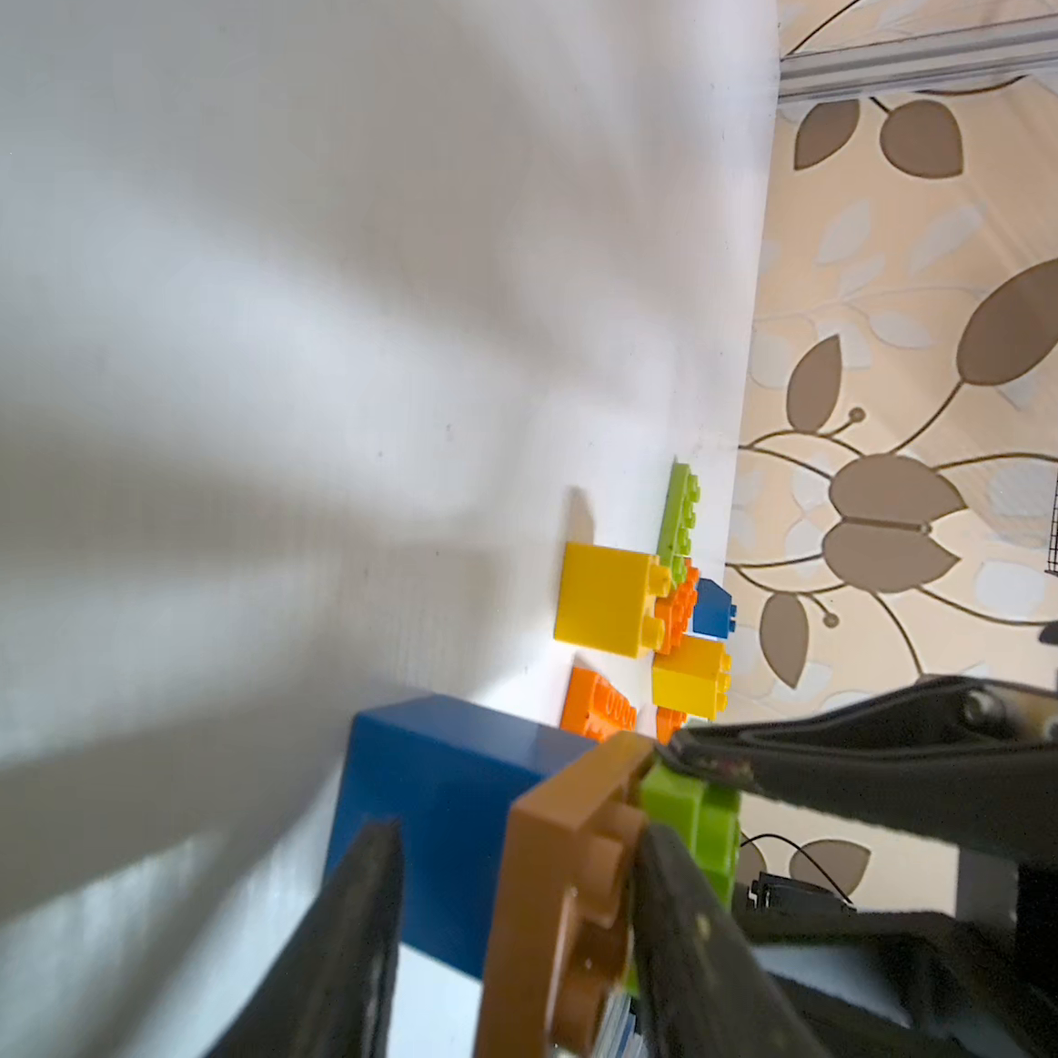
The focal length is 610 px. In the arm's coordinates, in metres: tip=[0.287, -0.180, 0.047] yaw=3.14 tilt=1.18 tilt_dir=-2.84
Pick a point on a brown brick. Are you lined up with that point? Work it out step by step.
Brown brick: pixel (559, 911)
Going straight down, the gripper lands at: (459, 835)
Error right in the image ≈ -0.020 m, ignoring height (the point only appears right of the landing spot because of the viewpoint)
Error up in the image ≈ 0.013 m, ignoring height (the point only appears below the landing spot because of the viewpoint)
Image right, in the arm's axes = (cos(yaw), sin(yaw)) = (cos(3.14), sin(3.14)) = (-1.000, 0.002)
Image up, in the arm's axes = (-sin(yaw), cos(yaw)) = (-0.002, -1.000)
Move = error right · image right + error up · image up = -0.020 · (-1.000, 0.002) + 0.013 · (-0.002, -1.000) = (0.020, -0.013) m
Goal = tip + move = (0.287, -0.180) + (0.020, -0.013) = (0.307, -0.193) m
Length of the move = √(0.020² + (-0.013)²) = 0.024 m
Lined up (within 0.02 m)? 0.024 ≥ 0.02, so no
